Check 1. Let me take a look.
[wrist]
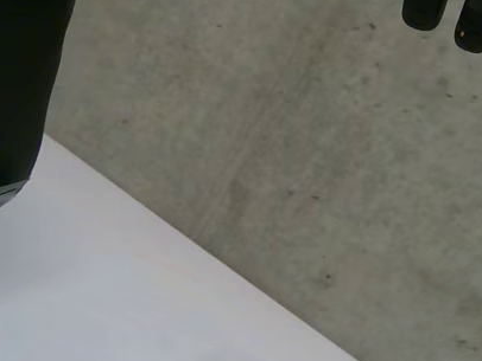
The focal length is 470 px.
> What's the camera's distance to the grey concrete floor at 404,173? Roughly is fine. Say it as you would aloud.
twenty-five inches
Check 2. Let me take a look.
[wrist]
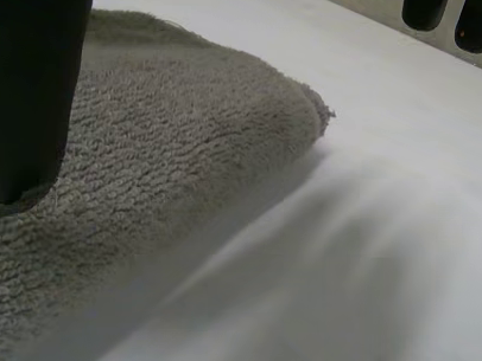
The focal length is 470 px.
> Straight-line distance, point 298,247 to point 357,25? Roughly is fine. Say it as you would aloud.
eighteen inches
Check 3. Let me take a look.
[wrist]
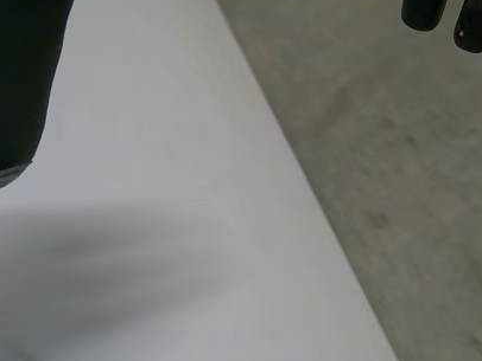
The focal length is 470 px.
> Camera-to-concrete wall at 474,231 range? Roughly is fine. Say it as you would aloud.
twenty-four inches
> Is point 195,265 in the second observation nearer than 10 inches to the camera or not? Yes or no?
yes
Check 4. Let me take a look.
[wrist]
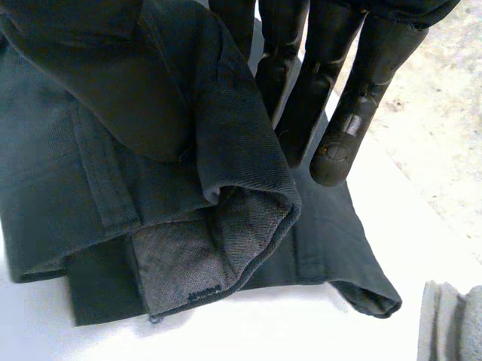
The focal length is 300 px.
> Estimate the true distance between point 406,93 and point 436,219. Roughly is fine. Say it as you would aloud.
ten inches
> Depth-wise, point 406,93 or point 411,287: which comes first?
point 411,287
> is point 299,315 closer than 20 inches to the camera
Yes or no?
yes
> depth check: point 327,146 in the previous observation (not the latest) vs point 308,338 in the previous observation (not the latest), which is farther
point 327,146 in the previous observation (not the latest)
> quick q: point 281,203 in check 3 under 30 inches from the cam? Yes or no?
yes
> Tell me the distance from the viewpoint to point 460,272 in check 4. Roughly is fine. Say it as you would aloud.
eighteen inches
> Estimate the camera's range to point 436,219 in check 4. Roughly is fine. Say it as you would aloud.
twenty-two inches
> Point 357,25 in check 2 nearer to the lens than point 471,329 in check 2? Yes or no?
no
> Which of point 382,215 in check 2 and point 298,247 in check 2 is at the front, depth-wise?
point 298,247 in check 2
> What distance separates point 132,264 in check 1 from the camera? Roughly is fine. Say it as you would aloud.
twenty-four inches
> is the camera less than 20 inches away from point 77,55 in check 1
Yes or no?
no
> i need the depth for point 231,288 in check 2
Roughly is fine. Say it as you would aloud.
eight inches
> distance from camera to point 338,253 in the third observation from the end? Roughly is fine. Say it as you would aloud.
nine inches
